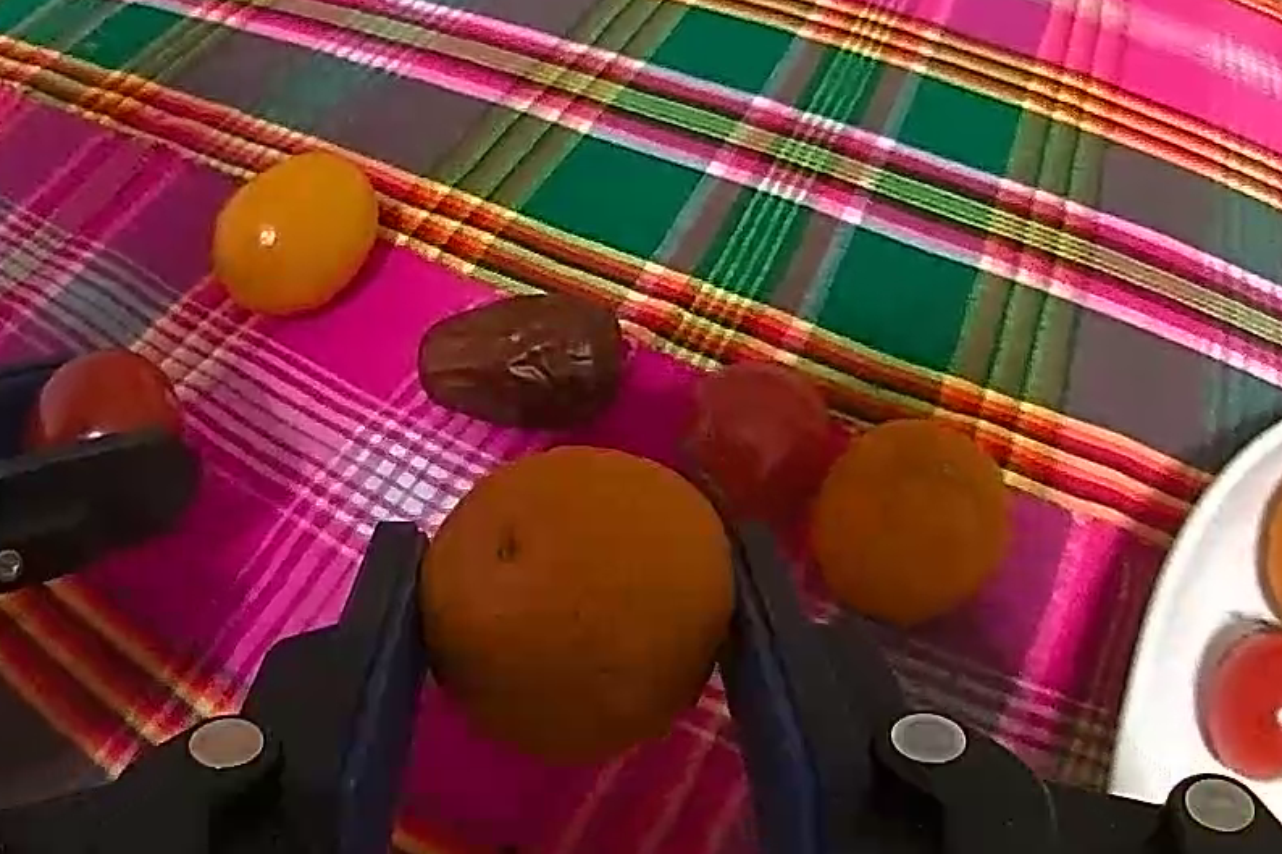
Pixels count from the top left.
If the robot picked up the red tomato near (1269,699), would it need to carry it left or right to reach the brown date near (523,360)?
Answer: Left
Which horizontal direction in the frame leads the red tomato near (1269,699) to the orange mandarin near (580,599)?
Answer: Left
The orange mandarin near (580,599) is where the brown date near (523,360) needs to go. Does it have to move closer to the camera or farther from the camera?
Answer: Closer
Suppose the fingers open to 4 centimetres. Is the brown date near (523,360) too wide to slip between them?
Answer: No
Does the brown date near (523,360) need to move down or up in the image so that it reaches the orange mandarin near (580,599)?
Answer: Down
Looking at the red tomato near (1269,699), would the brown date near (523,360) have to come closer to the camera or go farther from it to end up there?
Answer: Closer
The red tomato near (1269,699) remains still. In the picture, must the brown date near (523,360) travel down or up to get to it?
Answer: Down
